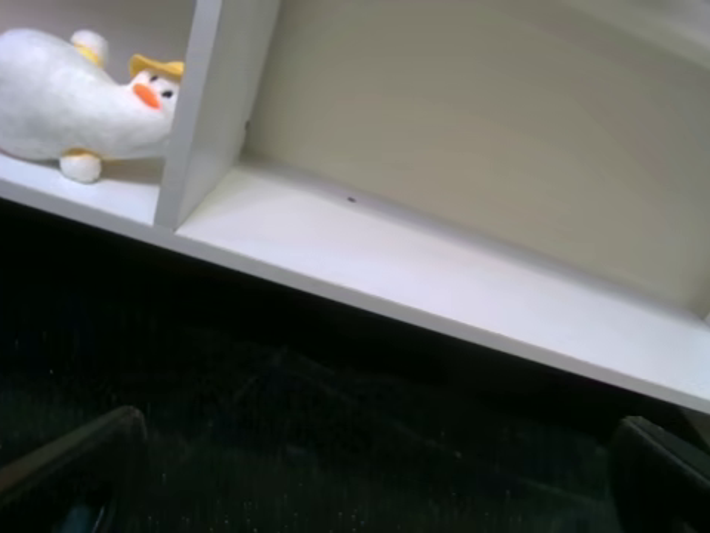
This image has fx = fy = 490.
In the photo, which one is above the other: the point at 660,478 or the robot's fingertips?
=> In the photo, the robot's fingertips are above the point at 660,478.
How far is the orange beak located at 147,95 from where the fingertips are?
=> 29.1 centimetres from the fingertips.
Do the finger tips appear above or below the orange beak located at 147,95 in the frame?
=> In the frame, the finger tips are below the orange beak located at 147,95.
